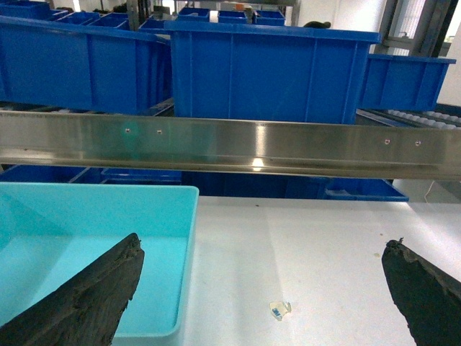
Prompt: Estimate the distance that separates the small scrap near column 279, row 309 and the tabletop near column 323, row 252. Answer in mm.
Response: Roughly 145 millimetres in a straight line.

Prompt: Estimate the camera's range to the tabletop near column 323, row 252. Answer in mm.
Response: Roughly 483 millimetres.

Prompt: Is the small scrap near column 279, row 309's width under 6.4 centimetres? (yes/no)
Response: yes

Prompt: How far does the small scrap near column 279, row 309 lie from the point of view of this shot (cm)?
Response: It's about 38.0 centimetres away.

